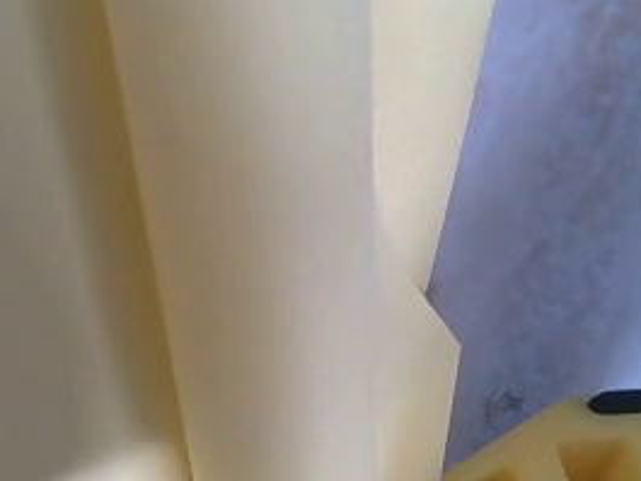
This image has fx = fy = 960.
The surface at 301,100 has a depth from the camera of 3.9 inches.
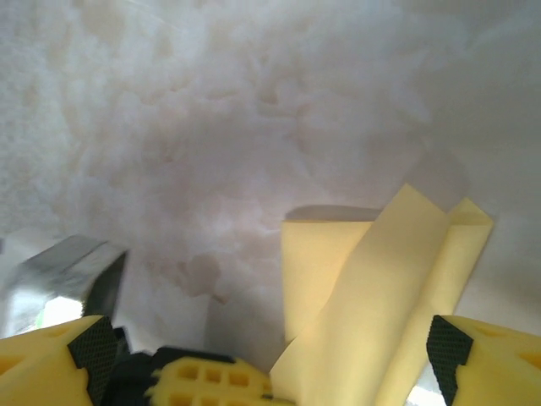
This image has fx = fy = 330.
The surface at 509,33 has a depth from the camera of 4.0 inches.
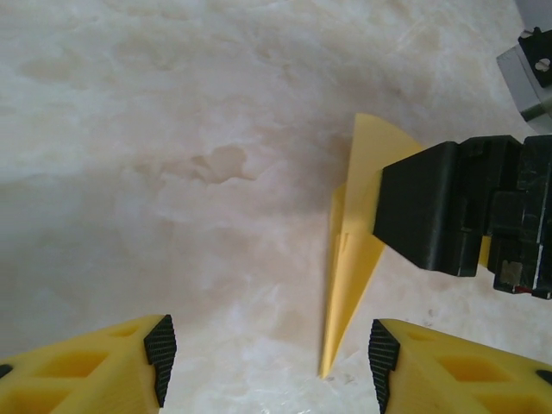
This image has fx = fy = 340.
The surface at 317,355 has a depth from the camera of 8.7 inches.
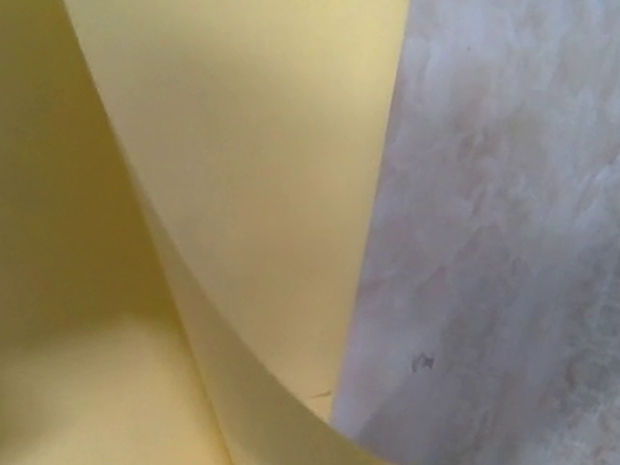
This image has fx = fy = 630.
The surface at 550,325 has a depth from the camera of 11.7 inches.
